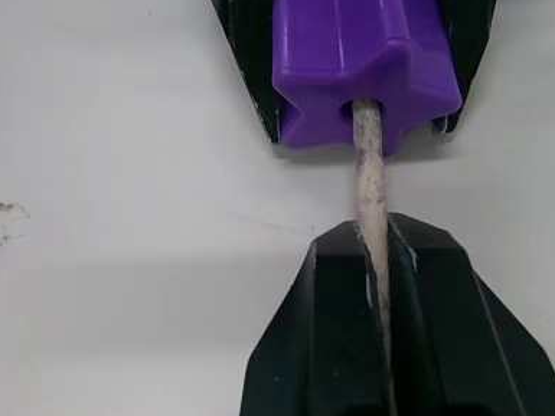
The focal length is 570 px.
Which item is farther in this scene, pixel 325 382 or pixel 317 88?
pixel 317 88

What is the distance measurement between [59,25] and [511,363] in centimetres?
12.0

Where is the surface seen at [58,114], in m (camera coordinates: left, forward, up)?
(0.046, 0.122, 0.020)

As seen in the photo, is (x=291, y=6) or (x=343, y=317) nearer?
(x=343, y=317)

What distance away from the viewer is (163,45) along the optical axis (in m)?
0.128

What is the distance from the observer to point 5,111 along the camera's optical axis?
12.2 cm

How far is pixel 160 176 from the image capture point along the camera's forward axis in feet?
0.373

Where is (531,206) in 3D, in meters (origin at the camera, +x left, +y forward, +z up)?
(-0.049, 0.105, 0.000)

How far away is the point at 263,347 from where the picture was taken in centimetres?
6.9

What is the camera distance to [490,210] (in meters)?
0.105

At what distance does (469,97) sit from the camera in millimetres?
117

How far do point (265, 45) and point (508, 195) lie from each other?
0.054m

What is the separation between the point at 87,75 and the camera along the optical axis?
0.414ft

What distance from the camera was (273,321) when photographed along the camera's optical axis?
7.3 cm

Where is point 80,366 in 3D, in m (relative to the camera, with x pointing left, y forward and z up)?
(0.034, 0.100, -0.027)

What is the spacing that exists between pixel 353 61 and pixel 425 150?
0.101 feet

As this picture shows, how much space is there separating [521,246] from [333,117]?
0.138 ft

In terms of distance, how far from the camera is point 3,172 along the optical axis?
0.381 ft

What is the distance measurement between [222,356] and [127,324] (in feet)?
0.060

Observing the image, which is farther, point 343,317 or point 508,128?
point 508,128
